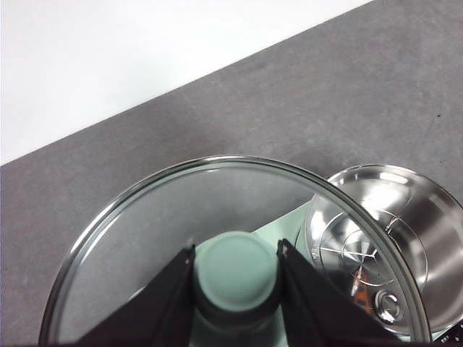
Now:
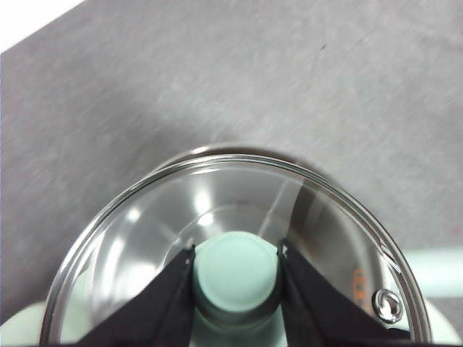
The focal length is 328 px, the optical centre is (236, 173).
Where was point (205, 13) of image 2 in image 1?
[348, 74]
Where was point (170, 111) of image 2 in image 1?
[314, 138]
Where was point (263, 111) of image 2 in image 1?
[385, 153]
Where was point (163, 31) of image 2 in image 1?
[316, 82]
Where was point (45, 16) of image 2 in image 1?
[235, 57]
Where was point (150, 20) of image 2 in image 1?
[306, 72]
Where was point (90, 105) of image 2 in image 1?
[259, 123]
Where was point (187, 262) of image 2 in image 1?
on the gripper
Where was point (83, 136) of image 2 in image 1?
[252, 143]
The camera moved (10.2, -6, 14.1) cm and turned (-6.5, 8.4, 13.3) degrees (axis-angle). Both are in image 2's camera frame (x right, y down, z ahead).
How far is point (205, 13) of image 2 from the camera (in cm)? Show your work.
Match in image 1: (348, 74)
Lens distortion: small
With the camera's turn undone = (348, 74) rotated by (6.5, -8.4, -13.3) degrees = (271, 18)
Shift in x = 271 - 205 = 66 px
Pixels from centre = 271 - 236 = 35 px
Depth = (focal length * move right - pixels from centre * move ahead) / shift = (328 * 10.2 - 35 * 14.1) / 66 = (3345.6 - 493.5) / 66 = 2852.1 / 66 = 43.2 cm
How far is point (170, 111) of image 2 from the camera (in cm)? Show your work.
Match in image 1: (314, 138)
Lens distortion: small
With the camera's turn undone = (314, 138) rotated by (6.5, -8.4, -13.3) degrees = (252, 90)
Shift in x = 252 - 170 = 82 px
Pixels from centre = 252 - 236 = 16 px
Depth = (focal length * move right - pixels from centre * move ahead) / shift = (328 * 10.2 - 16 * 14.1) / 82 = (3345.6 - 225.6) / 82 = 3120 / 82 = 38.0 cm
